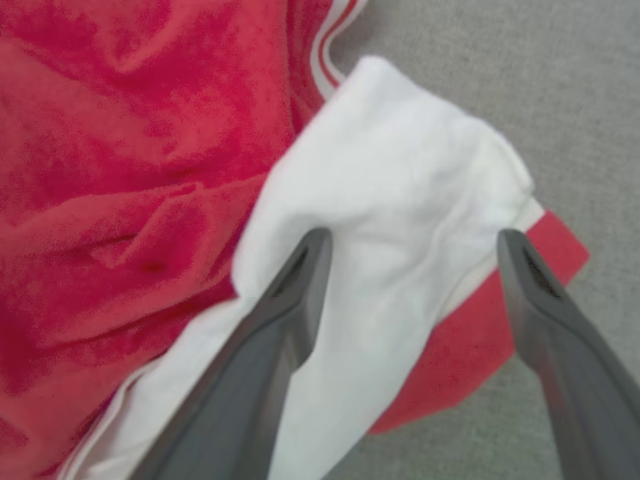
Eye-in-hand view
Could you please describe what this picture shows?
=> The picture shows red and white fabric lying on a grey textured surface, with two dark gripper fingers extending into view from below.
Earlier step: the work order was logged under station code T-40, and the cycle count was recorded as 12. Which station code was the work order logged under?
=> Station code T-40
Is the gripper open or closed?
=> The gripper is open, with its two fingers apart.
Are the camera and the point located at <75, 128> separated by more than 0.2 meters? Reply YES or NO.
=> NO.
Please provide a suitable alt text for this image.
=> Two gripper fingers positioned over red and white fabric on a grey surface.
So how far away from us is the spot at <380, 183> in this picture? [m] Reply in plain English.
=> Around 0.120 meters.
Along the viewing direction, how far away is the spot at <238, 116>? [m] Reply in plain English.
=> That's 0.135 meters.
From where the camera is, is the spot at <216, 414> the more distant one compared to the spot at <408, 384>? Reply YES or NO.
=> NO.
